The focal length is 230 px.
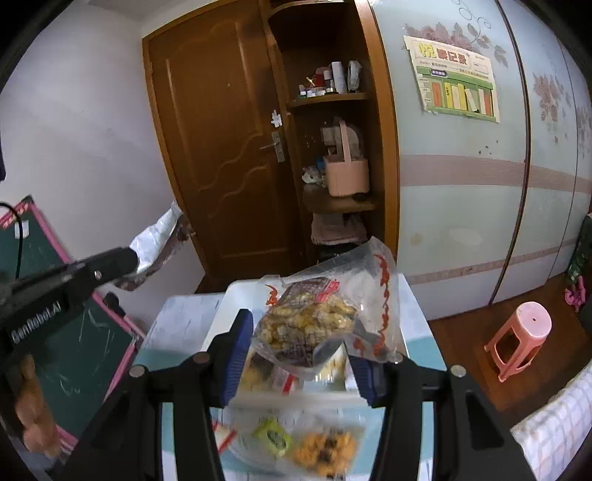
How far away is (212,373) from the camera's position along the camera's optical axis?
0.237 feet

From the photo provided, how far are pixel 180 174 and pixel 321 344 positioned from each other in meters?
1.61

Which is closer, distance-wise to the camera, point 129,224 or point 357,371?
point 357,371

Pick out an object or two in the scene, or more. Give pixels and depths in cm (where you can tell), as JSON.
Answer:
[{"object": "pink plastic stool", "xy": [522, 337]}, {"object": "wooden floor", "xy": [463, 333], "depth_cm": 95.3}]

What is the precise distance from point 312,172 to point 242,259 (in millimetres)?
866

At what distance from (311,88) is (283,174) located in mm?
565

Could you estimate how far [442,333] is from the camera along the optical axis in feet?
3.28

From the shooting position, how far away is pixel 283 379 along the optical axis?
0.32 m

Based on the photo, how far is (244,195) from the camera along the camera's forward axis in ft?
4.69

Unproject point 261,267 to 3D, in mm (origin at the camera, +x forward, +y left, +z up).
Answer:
(1734, 272, -100)

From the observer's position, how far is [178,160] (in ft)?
4.26

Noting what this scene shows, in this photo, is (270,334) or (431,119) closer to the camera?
(270,334)

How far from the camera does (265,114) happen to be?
1.14 metres

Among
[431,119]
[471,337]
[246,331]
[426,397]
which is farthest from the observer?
[471,337]

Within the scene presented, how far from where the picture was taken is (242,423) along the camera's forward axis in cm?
28.3

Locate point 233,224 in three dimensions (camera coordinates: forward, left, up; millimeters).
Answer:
(1548, 445, 217)

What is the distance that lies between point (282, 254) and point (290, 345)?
1553mm

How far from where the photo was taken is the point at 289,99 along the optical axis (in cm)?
106.4
